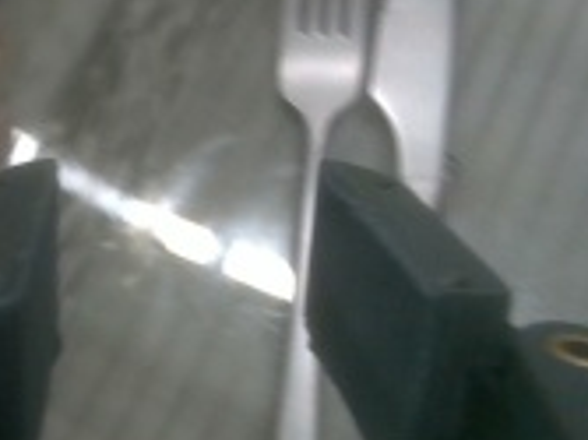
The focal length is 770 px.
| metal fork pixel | (318, 12) |
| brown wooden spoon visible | No |
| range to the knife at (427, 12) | 9.3 in |
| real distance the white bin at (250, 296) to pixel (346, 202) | Can't see any white bin |
